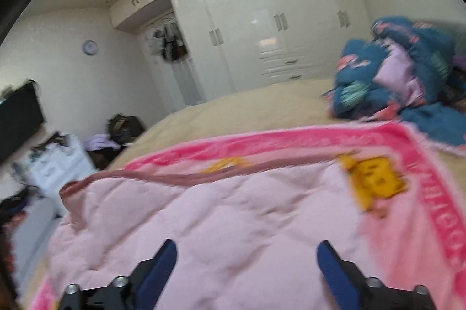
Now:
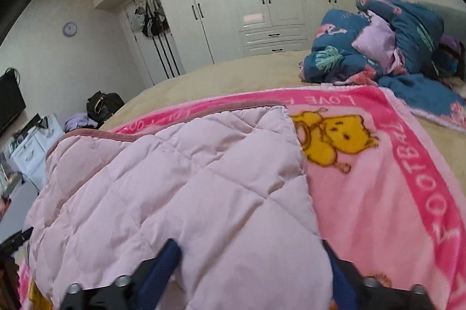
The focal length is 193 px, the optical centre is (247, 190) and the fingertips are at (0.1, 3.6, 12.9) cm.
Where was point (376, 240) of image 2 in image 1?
[408, 277]
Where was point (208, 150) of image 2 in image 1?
[280, 210]
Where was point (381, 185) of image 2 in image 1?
[412, 227]
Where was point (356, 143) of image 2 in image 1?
[390, 187]
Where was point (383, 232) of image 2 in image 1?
[414, 270]
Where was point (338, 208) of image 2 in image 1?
[378, 252]
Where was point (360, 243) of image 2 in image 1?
[396, 281]
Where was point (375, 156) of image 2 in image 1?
[406, 200]
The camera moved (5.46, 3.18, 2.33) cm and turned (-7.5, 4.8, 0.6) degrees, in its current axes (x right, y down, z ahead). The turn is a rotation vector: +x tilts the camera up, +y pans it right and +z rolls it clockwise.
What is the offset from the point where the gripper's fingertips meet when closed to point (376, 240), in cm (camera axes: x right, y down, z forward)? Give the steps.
In image 1: (408, 277)
Lens distortion: too large to triangulate
Depth ~ 16.7 cm
Right of the camera ~ 13.8 cm
Down from the camera ~ 5.3 cm
From the fingertips = (right, down, depth) - fingertips = (13.8, 5.3, 16.7) - (0.1, 3.6, 12.9) = (13.7, 1.7, 3.8) cm
Between the fingers? no
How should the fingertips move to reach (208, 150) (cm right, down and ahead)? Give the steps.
In image 1: (280, 210)
Lens distortion: small
Without the rotation = (280, 210) rotated by (7.5, -4.8, -0.6) degrees = (263, 184)
Shift in x = 263 - 208 = 55 px
Pixels from centre = 263 - 247 = 16 px
Depth = (focal length * move right - pixels from centre * move ahead) / shift = (193 * 5.46 - 16 * 2.33) / 55 = (1053.78 - 37.28) / 55 = 1016.5 / 55 = 18.5 cm
Right of the camera ~ -3.8 cm
Down from the camera ~ -4.0 cm
From the fingertips = (right, down, depth) - fingertips = (-3.8, -4.0, 18.5) - (0.1, 3.6, 12.9) = (-3.9, -7.6, 5.6) cm
Between the fingers? no
